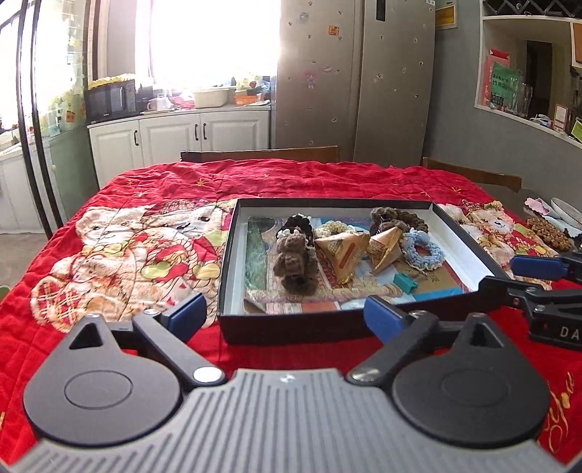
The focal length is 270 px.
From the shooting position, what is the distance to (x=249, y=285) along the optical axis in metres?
0.278

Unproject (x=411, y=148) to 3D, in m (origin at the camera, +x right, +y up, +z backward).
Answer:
(0.744, 0.500, -1.460)

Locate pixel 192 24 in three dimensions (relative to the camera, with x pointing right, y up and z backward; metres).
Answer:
(-0.759, 1.655, -1.595)

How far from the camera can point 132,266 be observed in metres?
0.300

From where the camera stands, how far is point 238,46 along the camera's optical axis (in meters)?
1.737

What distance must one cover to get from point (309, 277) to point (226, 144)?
1616mm

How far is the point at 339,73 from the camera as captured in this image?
1222 millimetres

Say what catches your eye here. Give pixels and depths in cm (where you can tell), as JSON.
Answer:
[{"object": "teal binder clip", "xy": [406, 282], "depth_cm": 27.3}, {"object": "brown crochet scrunchie", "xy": [295, 264], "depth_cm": 24.7}, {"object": "light blue scrunchie", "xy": [424, 249], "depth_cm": 34.1}, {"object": "shallow black box", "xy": [291, 324], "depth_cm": 20.7}, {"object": "dark brown scrunchie", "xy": [398, 217]}, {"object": "red bear-print quilt", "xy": [120, 247], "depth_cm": 32.8}]

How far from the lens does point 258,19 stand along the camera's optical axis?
162.3 cm

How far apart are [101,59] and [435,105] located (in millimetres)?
2513

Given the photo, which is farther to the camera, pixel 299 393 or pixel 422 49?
pixel 422 49

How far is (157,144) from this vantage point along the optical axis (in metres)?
1.637

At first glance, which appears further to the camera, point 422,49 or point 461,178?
point 422,49

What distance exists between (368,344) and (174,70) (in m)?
2.327

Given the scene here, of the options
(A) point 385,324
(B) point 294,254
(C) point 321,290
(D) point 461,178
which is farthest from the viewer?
(D) point 461,178

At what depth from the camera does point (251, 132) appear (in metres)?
1.680

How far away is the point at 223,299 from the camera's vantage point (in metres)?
0.228

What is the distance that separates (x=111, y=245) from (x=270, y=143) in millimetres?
1551
